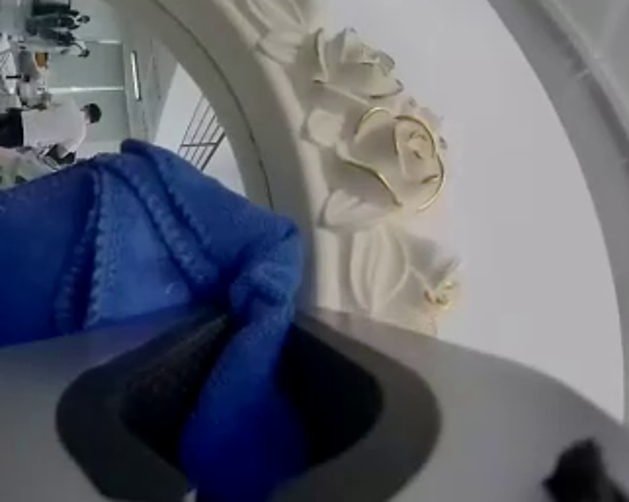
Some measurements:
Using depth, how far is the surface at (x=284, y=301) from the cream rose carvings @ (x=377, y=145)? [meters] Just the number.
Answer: 0.079
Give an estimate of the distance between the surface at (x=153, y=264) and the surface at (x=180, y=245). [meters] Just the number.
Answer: 0.012
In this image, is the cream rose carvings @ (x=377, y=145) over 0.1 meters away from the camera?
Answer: yes
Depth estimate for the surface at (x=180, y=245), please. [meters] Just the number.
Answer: 0.103
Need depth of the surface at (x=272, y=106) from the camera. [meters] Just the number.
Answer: 0.126
